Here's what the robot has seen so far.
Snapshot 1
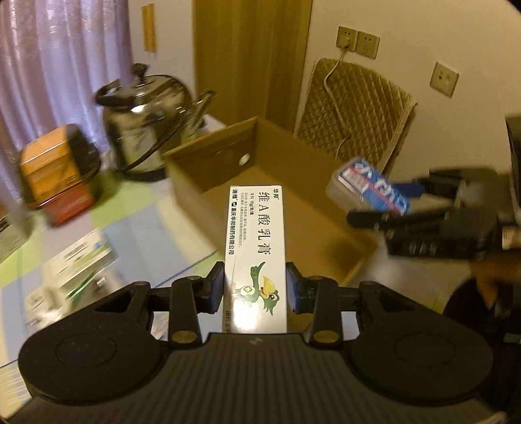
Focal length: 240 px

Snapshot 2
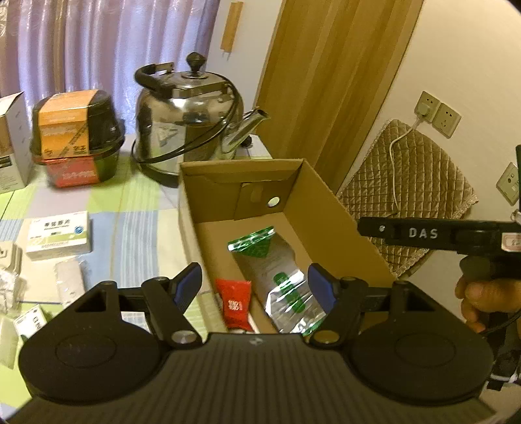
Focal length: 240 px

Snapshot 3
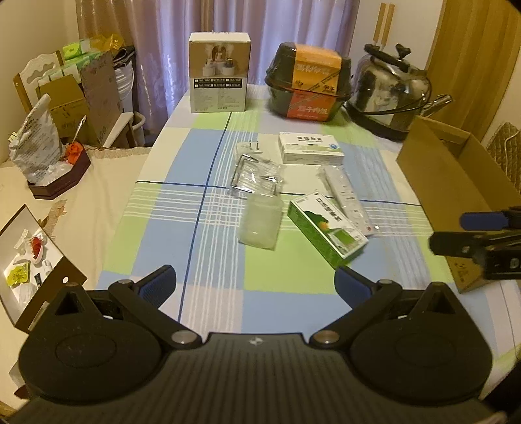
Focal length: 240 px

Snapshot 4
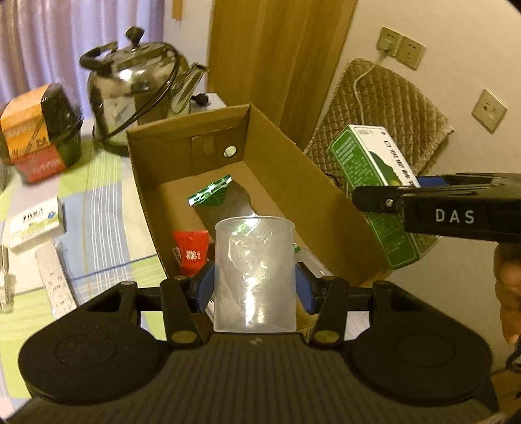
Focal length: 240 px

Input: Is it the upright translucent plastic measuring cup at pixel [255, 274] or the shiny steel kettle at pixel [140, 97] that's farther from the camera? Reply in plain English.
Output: The shiny steel kettle is the farther one.
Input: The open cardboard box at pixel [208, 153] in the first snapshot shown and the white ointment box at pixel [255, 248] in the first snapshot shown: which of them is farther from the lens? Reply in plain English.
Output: The open cardboard box sits farther back.
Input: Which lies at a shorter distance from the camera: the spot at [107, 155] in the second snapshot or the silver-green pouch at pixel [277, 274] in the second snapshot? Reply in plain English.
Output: Closer: the silver-green pouch at pixel [277, 274] in the second snapshot
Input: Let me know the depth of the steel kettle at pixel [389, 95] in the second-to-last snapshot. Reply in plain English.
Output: Looks like 489 millimetres.
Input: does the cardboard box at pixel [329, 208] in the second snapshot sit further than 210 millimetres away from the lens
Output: yes
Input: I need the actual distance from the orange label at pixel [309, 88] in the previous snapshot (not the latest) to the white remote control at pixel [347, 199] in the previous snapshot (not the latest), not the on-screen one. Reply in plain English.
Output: That's roughly 264 millimetres.
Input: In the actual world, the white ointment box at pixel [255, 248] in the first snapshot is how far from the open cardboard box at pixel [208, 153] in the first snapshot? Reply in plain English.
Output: Roughly 329 millimetres in a straight line.
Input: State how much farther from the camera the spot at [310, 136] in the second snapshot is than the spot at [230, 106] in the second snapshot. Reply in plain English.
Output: The spot at [310, 136] in the second snapshot is farther by 377 millimetres.
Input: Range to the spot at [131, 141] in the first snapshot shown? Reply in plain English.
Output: I'd estimate 447 millimetres.
